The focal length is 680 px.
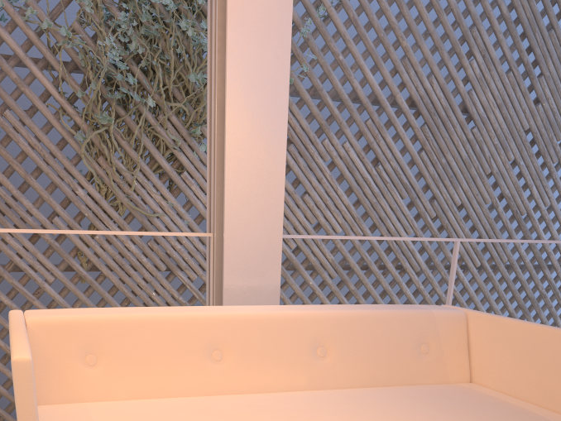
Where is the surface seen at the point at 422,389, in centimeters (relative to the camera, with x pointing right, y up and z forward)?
(29, -34, 137)

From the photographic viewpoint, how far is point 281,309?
143cm

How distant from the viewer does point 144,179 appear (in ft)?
10.7

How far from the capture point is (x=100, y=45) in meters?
3.23

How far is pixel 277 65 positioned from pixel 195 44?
160 centimetres

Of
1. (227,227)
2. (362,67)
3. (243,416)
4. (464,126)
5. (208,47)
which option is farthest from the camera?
(464,126)

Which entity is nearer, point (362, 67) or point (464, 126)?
point (362, 67)

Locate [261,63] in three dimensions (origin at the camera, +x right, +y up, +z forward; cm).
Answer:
(-5, 30, 177)

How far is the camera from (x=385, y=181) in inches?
151

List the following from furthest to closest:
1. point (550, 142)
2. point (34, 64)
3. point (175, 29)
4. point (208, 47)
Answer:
point (550, 142) → point (175, 29) → point (34, 64) → point (208, 47)

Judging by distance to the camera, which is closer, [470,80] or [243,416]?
[243,416]

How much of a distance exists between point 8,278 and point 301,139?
1.51 meters

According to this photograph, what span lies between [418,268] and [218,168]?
2.35 metres

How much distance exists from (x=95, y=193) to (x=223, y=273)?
1.58m

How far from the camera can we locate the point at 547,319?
4.51 metres

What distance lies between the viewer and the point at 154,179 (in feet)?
10.8

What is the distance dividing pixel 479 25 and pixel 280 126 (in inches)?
101

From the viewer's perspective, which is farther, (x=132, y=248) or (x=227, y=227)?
(x=132, y=248)

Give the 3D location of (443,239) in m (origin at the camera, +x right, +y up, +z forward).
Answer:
(0.46, -0.08, 2.07)

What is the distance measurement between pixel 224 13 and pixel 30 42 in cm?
157

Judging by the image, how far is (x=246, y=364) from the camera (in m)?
1.34

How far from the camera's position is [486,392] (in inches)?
54.5

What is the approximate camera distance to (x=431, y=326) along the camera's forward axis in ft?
4.96
